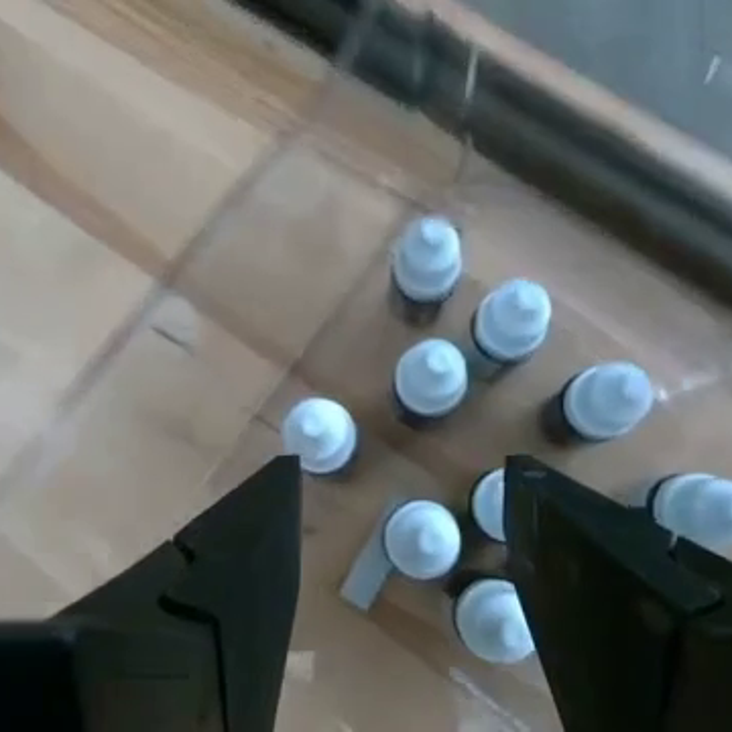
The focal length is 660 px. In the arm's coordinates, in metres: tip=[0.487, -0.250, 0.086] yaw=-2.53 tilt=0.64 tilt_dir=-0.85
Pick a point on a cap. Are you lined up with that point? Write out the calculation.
Cap: pixel (423, 537)
Going straight down, the gripper lands at: (409, 500)
Offset right in the image: about 0.003 m
Offset up in the image: about -0.008 m
Image right, in the arm's axes = (cos(yaw), sin(yaw)) = (cos(-2.53), sin(-2.53)) = (-0.819, -0.574)
Image up, in the arm's axes = (-sin(yaw), cos(yaw)) = (0.574, -0.819)
Move = offset right * image right + offset up * image up = 0.003 * (-0.819, -0.574) + (-0.008) * (0.574, -0.819) = (-0.007, 0.005) m
Target = tip + move = (0.487, -0.250) + (-0.007, 0.005) = (0.480, -0.245) m
Distance to move = sqrt((-0.007)^2 + 0.005^2) = 0.009 m
Lined up (within 0.02 m)? 0.009 < 0.02, so yes
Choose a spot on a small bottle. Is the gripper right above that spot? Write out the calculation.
Small bottle: pixel (432, 364)
Going straight down, the gripper lands at: (409, 500)
Offset right in the image: about 0.005 m
Offset up in the image: about 0.032 m
Image right, in the arm's axes = (cos(yaw), sin(yaw)) = (cos(-2.53), sin(-2.53)) = (-0.819, -0.574)
Image up, in the arm's axes = (-sin(yaw), cos(yaw)) = (0.574, -0.819)
Move = offset right * image right + offset up * image up = 0.005 * (-0.819, -0.574) + 0.032 * (0.574, -0.819) = (0.014, -0.029) m
Target = tip + move = (0.487, -0.250) + (0.014, -0.029) = (0.501, -0.279) m
Distance to move = sqrt(0.014^2 + (-0.029)^2) = 0.032 m
Lined up (within 0.02 m)? 0.032 >= 0.02, so no
